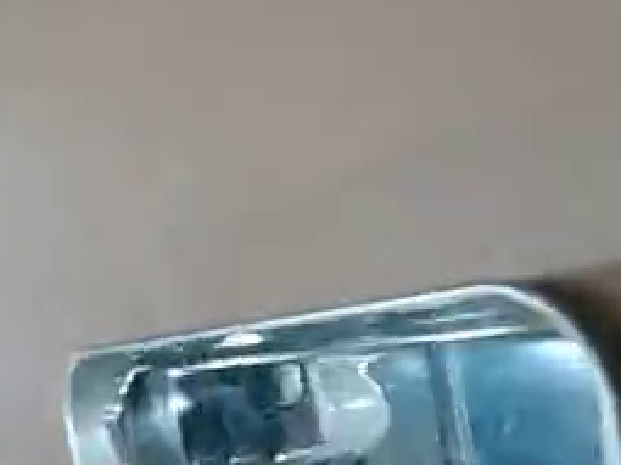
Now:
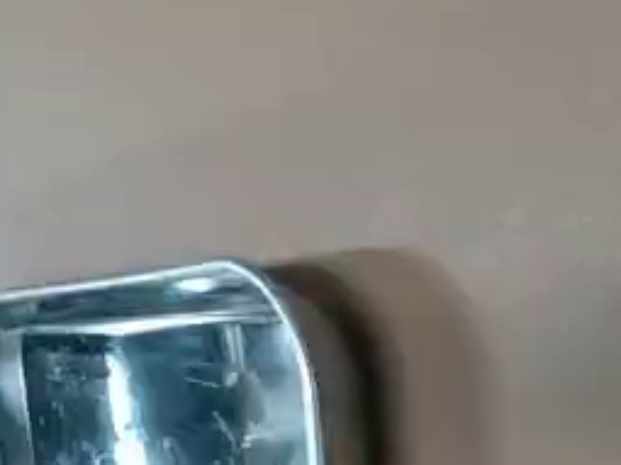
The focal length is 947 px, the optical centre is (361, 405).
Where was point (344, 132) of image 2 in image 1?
[598, 141]
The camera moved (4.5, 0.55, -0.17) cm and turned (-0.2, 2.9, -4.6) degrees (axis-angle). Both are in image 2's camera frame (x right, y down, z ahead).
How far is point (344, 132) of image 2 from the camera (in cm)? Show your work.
In image 1: (598, 141)
Lens distortion: small
Corrected for the turn = (598, 141) rotated by (0.2, -2.9, 4.6) degrees = (568, 158)
Parallax in x = 568 - 344 = 224 px
Pixels from centre = 568 - 361 = 207 px
Depth = (focal length · move right - pixels from centre · move ahead) / parallax = (947 · 4.5 - 207 · (-0.17)) / 224 = (4261.5 - (-35.19)) / 224 = 4296.69 / 224 = 19.2 cm
